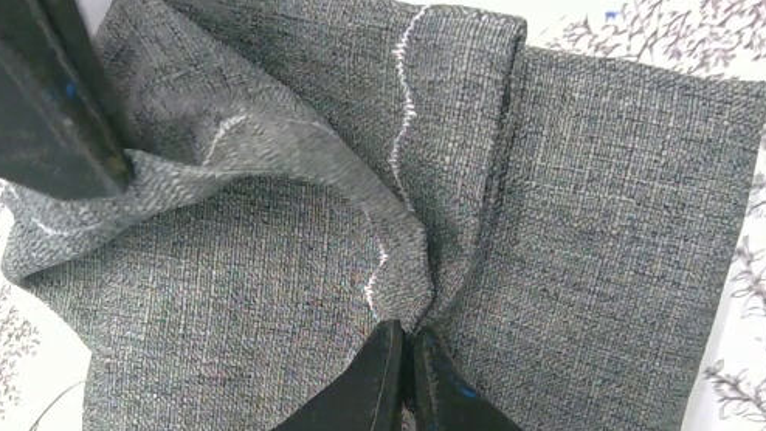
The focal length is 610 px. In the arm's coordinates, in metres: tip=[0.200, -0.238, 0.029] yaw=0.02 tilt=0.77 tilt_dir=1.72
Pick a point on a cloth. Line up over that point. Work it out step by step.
Cloth: pixel (352, 158)
Where the gripper would land: (408, 339)
Offset right in the picture ≈ -0.010 m
Offset up in the picture ≈ 0.043 m
Picture right, in the arm's axes = (cos(yaw), sin(yaw)) = (cos(0.02), sin(0.02)) = (1.000, 0.020)
Picture up, in the arm's axes = (-sin(yaw), cos(yaw)) = (-0.020, 1.000)
Move = offset right · picture right + offset up · picture up = -0.010 · (1.000, 0.020) + 0.043 · (-0.020, 1.000) = (-0.011, 0.043) m
Goal = tip + move = (0.200, -0.238) + (-0.011, 0.043) = (0.189, -0.195) m
Distance to move = √((-0.011)² + 0.043²) = 0.044 m
Already lined up (within 0.02 m)? 0.044 ≥ 0.02, so no
